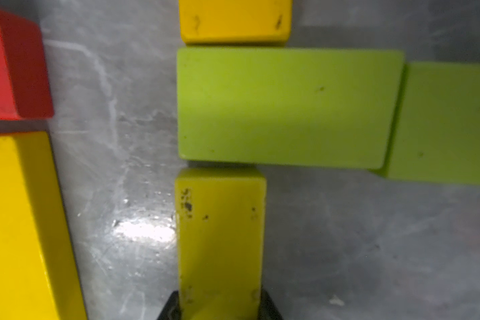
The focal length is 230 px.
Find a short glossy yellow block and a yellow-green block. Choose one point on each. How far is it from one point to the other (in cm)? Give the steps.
Short glossy yellow block: at (233, 10), depth ≈ 5.8 cm
Yellow-green block: at (291, 107), depth ≈ 6.2 cm
Difference in the image plane ≈ 2.7 cm
Depth difference = 6.2 - 5.8 = 0.4 cm
Total distance = √(difference in the image plane² + depth difference²) = √(2.7² + 0.4²) = 2.7 cm
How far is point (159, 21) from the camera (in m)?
0.074
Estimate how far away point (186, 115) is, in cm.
6.5
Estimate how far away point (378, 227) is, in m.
0.083
